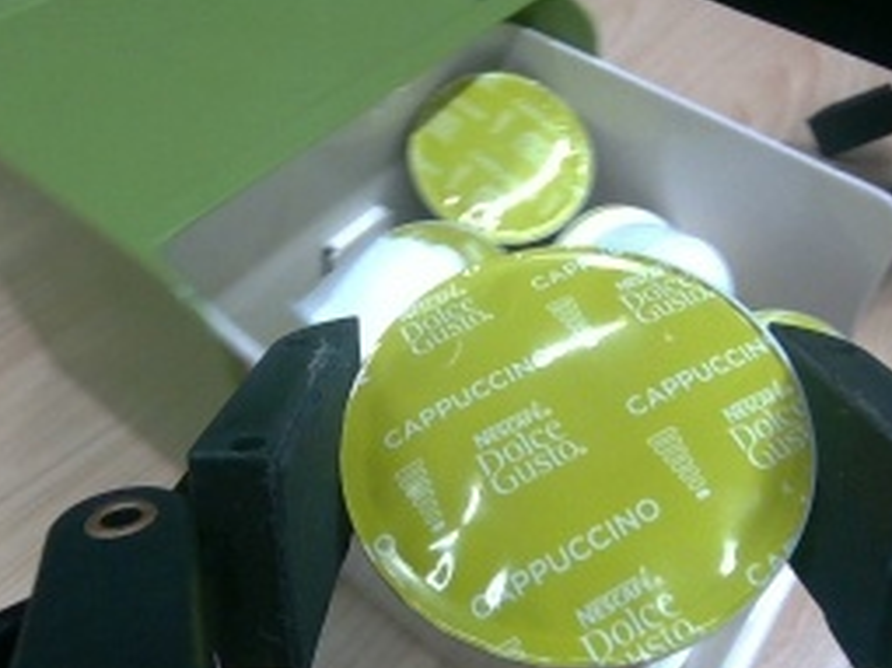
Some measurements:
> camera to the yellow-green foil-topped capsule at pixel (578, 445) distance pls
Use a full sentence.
The scene depth at the yellow-green foil-topped capsule at pixel (578, 445) is 7.8 cm.
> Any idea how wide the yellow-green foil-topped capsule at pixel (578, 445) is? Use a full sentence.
The estimated width of the yellow-green foil-topped capsule at pixel (578, 445) is 5.0 cm.
